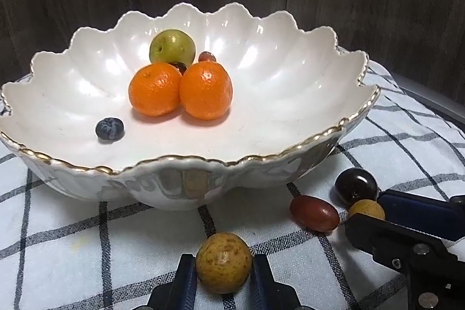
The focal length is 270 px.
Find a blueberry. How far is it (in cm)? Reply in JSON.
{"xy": [110, 129], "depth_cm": 18.7}
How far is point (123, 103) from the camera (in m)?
0.233
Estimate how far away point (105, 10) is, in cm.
48.5
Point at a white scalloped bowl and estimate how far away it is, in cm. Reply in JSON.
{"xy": [182, 161], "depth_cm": 8.7}
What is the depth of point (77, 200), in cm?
16.6
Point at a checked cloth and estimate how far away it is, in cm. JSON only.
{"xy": [4, 245], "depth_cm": 13.9}
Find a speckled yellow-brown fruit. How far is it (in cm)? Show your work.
Position in the image: (222, 262)
Edge pixels: (195, 263), (251, 263)
Span in the image = 251 - 195 = 56 px
Actual span ~ 2.5 cm
Depth = focal length * actual span / span in the image = 270 * 2.5 / 56 = 12.1 cm
